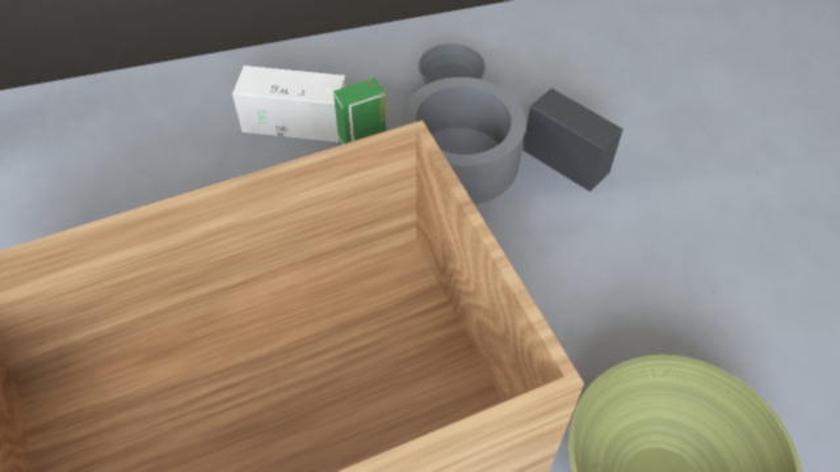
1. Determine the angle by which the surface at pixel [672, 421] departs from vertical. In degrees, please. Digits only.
47
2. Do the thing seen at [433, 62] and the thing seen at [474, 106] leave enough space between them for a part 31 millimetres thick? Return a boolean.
false
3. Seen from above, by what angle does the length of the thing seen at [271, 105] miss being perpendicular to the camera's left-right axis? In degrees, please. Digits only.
83
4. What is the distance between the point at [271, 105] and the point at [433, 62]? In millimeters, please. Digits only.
164
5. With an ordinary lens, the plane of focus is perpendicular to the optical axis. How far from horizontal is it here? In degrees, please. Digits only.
36
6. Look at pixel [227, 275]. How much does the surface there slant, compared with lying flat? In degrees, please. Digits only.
90
